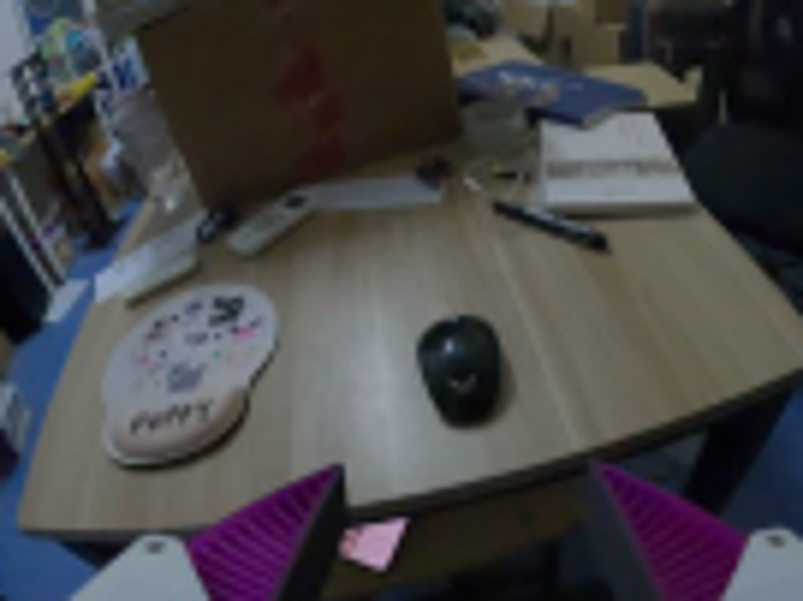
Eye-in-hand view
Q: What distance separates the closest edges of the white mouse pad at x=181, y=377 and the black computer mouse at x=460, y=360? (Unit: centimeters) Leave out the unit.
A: 16
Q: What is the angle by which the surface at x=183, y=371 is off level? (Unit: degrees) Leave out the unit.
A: 1
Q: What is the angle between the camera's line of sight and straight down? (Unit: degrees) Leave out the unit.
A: 49
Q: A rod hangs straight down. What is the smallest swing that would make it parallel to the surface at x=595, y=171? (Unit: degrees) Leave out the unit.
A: 89
